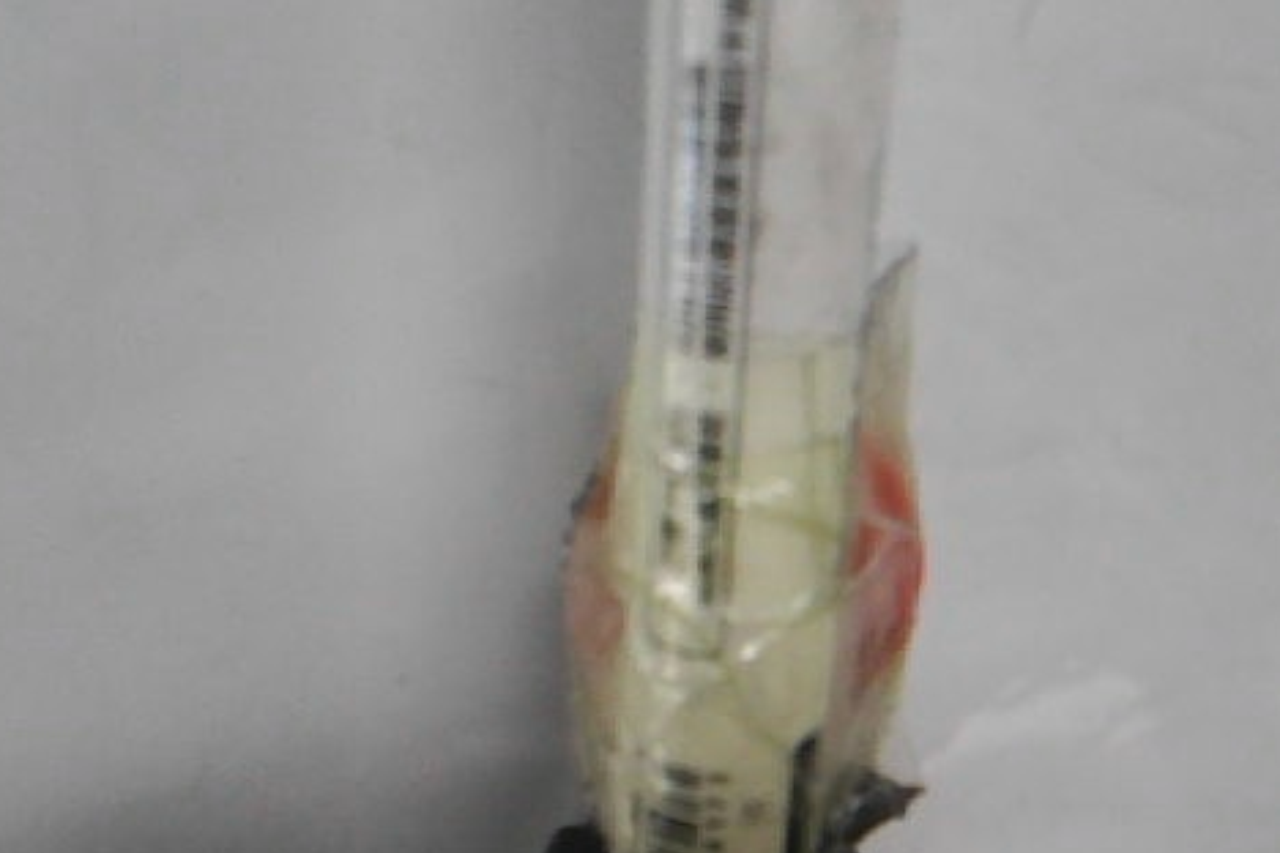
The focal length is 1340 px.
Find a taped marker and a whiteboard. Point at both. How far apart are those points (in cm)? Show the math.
Taped marker: at (748, 638), depth ~ 8.8 cm
Whiteboard: at (190, 444), depth ~ 12.3 cm
Difference across the image ~ 5.2 cm
Depth difference = 12.3 - 8.8 = 3.5 cm
Total distance = sqrt(difference across the image**2 + depth difference**2) = sqrt(5.2**2 + 3.5**2) = 6.3 cm
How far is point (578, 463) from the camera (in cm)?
12.9
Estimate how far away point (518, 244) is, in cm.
11.9
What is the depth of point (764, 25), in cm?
7.4
